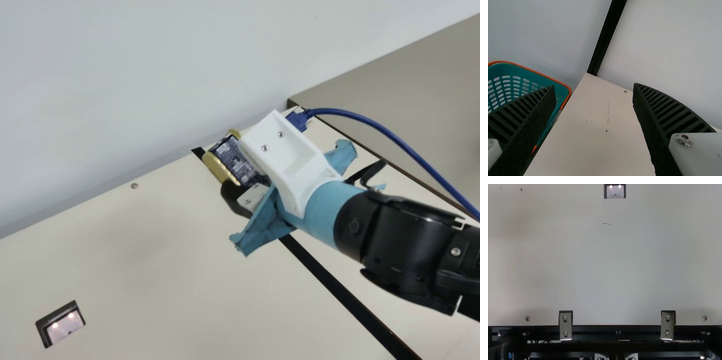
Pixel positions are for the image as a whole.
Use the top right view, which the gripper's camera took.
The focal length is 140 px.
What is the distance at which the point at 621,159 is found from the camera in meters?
0.334

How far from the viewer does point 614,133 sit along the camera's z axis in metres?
0.380

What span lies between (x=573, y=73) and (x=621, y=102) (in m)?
0.260

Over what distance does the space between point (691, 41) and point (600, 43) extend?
0.305 metres

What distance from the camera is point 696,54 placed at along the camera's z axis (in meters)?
0.491

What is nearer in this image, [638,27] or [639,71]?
[638,27]

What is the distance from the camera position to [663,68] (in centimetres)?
53.8

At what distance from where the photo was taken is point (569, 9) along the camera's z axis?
47.6 centimetres

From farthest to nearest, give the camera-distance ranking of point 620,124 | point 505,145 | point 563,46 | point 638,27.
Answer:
1. point 563,46
2. point 638,27
3. point 620,124
4. point 505,145

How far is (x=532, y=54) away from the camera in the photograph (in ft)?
1.969

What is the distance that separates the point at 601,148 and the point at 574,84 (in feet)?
1.248

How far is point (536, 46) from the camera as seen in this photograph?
57.6cm

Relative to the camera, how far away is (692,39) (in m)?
0.467

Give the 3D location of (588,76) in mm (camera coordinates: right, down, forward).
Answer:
(-60, -34, 522)

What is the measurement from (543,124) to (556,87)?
0.420 m

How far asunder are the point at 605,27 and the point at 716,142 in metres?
0.445

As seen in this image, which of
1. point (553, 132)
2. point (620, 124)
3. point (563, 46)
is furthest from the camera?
point (563, 46)

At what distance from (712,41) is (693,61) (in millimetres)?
80

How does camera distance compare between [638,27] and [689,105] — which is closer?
[638,27]

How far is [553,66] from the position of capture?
618 millimetres

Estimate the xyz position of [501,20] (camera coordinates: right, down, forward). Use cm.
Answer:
(-39.9, -25.1, 54.1)

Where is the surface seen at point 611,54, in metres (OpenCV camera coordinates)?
(0.023, -0.119, 0.540)

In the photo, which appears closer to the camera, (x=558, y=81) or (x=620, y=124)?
(x=620, y=124)
